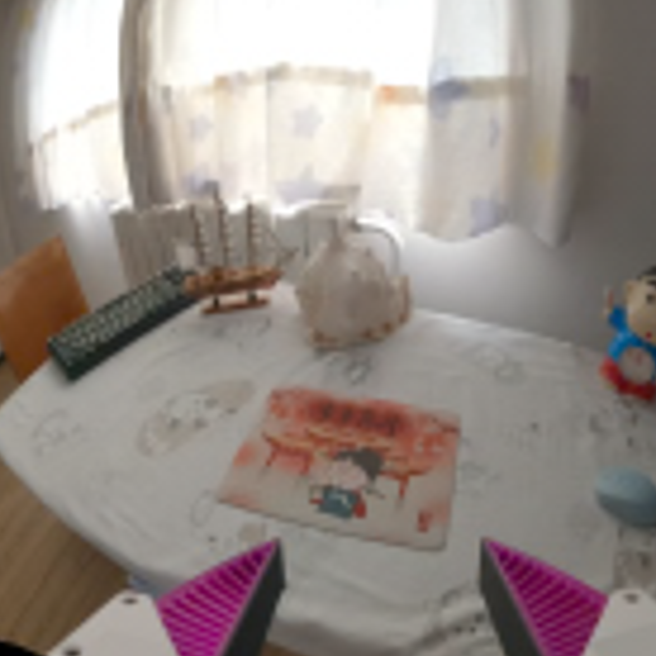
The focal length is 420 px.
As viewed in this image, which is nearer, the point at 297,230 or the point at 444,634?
the point at 444,634

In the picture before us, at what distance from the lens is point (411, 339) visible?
68.3cm

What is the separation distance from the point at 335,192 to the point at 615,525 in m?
0.868

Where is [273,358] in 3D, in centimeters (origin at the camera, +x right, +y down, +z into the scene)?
(-8.6, 4.6, 64.7)

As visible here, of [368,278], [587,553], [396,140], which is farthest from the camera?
[396,140]

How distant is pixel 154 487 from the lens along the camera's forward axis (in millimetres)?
447

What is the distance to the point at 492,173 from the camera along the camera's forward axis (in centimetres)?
70.9

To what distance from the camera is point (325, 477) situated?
0.457m

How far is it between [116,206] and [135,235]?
0.134 metres

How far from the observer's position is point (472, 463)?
46.1 centimetres

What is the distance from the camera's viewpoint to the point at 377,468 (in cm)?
46.5

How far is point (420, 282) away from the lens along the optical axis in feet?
3.238

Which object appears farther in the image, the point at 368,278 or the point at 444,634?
the point at 368,278

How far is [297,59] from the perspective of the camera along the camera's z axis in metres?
0.756

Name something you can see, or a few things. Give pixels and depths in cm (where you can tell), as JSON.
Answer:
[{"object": "white cloth", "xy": [140, 453], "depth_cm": 49.1}, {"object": "cartoon doll", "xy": [653, 330], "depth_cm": 44.9}, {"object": "clear bag", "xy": [354, 282]}, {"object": "orange chair", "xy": [35, 306], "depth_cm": 99.7}, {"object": "model ship", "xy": [216, 254], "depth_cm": 71.1}]

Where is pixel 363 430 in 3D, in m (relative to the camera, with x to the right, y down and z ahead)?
(0.044, 0.129, 0.518)

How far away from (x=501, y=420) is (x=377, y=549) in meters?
0.255

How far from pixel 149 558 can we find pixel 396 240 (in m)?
0.786
